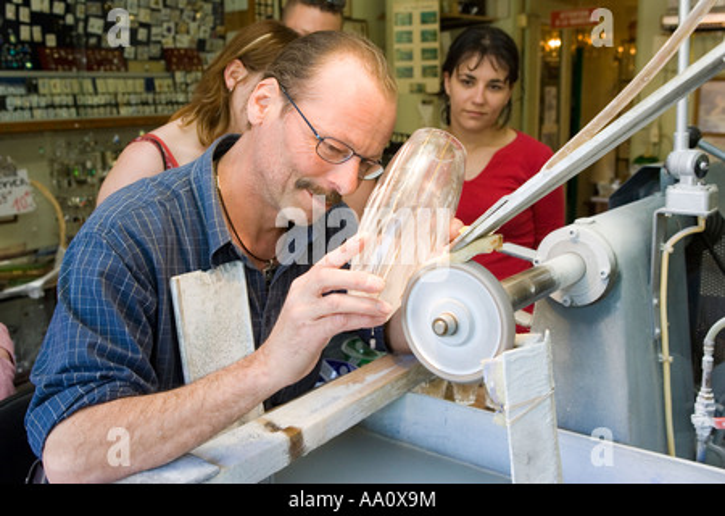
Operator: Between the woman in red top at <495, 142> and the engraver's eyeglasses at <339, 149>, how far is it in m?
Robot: About 0.79 meters.
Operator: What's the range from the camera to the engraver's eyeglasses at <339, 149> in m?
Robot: About 1.29 meters.
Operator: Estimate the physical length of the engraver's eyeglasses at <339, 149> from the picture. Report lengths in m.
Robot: About 0.17 meters.
